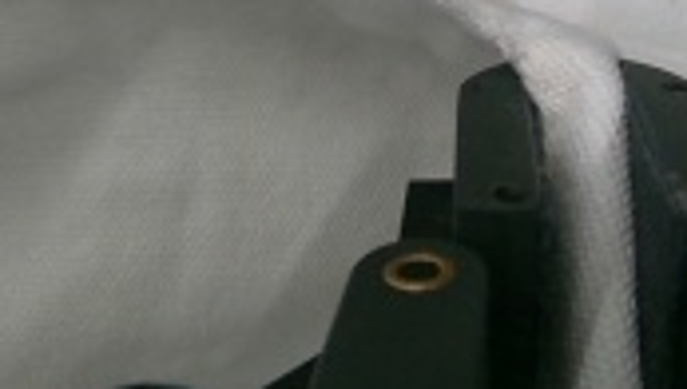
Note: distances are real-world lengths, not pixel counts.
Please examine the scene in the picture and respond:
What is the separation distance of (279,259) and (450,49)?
0.127 feet

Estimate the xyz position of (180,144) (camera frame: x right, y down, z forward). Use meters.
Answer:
(-0.020, -0.007, 0.112)

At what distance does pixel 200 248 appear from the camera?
0.394ft

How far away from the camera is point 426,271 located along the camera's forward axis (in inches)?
2.80

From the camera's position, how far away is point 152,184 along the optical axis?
0.114 m

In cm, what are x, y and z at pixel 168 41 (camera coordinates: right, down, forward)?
(-2.0, -1.8, 10.4)

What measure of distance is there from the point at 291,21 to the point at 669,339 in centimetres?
5.7

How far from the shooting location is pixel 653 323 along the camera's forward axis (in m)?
0.077

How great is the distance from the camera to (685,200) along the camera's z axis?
7.0cm

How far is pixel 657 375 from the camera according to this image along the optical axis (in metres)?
0.077

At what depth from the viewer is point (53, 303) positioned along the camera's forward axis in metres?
0.119

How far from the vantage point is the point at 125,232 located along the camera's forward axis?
117 millimetres

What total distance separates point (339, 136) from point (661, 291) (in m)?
0.053

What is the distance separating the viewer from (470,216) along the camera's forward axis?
0.244 ft

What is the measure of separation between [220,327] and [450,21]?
56mm

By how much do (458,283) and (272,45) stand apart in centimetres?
5.0

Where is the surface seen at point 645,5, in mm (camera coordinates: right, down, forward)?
(55, -34, 149)
